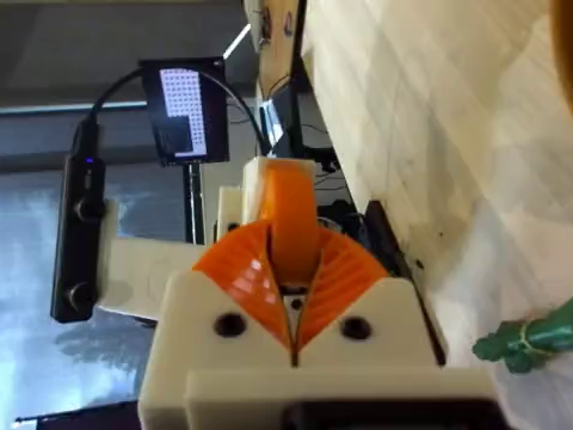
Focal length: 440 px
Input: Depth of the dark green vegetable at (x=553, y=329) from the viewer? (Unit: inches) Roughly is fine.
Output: 9 in
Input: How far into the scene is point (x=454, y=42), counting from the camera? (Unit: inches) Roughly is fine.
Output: 13 in
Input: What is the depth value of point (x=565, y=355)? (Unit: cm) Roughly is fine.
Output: 25 cm
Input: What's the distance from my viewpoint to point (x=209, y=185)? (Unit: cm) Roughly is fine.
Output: 252 cm
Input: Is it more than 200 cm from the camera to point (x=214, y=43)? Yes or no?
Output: yes
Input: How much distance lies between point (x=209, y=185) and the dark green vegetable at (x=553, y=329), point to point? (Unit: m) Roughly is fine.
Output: 2.37 m
